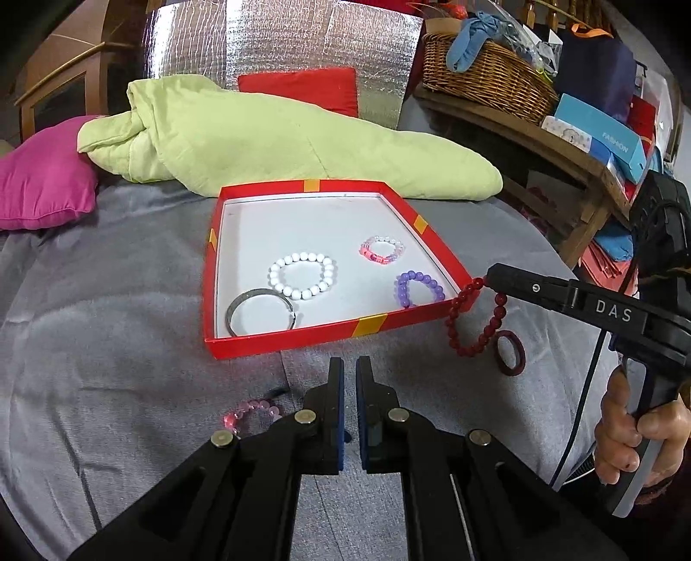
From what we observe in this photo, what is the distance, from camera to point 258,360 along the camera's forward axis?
20.4 cm

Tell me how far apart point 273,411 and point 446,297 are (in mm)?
213

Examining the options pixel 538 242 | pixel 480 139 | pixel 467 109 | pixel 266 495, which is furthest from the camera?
pixel 480 139

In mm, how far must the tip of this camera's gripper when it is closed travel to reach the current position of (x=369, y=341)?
104

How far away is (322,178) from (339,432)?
412 millimetres

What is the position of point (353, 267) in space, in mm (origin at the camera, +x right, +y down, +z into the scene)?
(9, -31, 290)

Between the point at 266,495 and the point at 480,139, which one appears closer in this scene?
the point at 266,495

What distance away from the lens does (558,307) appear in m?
0.118

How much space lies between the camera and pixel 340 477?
151 millimetres

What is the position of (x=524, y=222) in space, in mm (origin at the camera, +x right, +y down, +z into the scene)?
(431, -177, 516)

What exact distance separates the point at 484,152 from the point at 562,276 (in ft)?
2.550

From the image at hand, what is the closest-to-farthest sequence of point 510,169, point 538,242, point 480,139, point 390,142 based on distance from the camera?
point 390,142
point 538,242
point 510,169
point 480,139

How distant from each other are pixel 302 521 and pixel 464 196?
0.587 meters

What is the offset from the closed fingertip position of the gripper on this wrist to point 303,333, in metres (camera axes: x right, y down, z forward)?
(-0.032, -0.006, 0.073)

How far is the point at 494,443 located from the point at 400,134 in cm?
56.0

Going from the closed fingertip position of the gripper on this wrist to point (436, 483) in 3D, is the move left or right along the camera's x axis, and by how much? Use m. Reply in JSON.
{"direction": "right", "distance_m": 0.023}

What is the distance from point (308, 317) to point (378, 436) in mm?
172

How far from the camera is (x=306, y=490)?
0.143 m

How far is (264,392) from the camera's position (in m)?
0.185

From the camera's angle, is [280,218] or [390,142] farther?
[390,142]

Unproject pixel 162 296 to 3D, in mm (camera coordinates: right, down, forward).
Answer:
(-190, 0, 229)

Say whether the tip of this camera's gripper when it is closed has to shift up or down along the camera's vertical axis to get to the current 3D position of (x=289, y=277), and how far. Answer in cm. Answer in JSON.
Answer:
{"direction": "up", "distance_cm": 5.4}

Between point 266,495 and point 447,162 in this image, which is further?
point 447,162

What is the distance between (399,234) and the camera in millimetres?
356

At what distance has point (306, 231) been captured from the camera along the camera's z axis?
327mm

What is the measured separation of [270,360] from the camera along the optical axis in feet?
0.676

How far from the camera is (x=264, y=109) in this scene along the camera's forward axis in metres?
0.333
